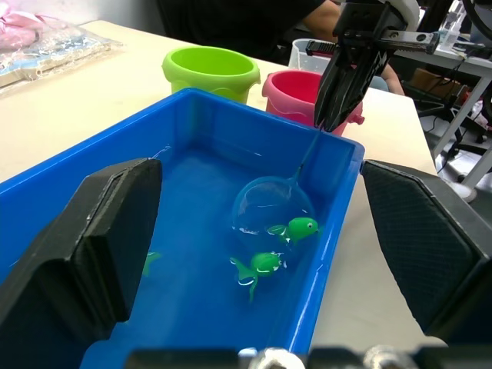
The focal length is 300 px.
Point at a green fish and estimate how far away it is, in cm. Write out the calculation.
Pixel: (300, 228)
Edge pixels: (279, 237), (316, 223)
Span in the image = sqrt((316 - 279)**2 + (237 - 223)**2) = 40 px
Real span ~ 3.4 cm
Distance = focal length * real span / span in the image = 300 * 3.4 / 40 = 25.5 cm
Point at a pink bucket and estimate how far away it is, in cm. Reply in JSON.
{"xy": [287, 99], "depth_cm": 27.0}
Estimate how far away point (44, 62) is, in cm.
47.0
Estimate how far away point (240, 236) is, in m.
0.256
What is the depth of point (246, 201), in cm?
28.5
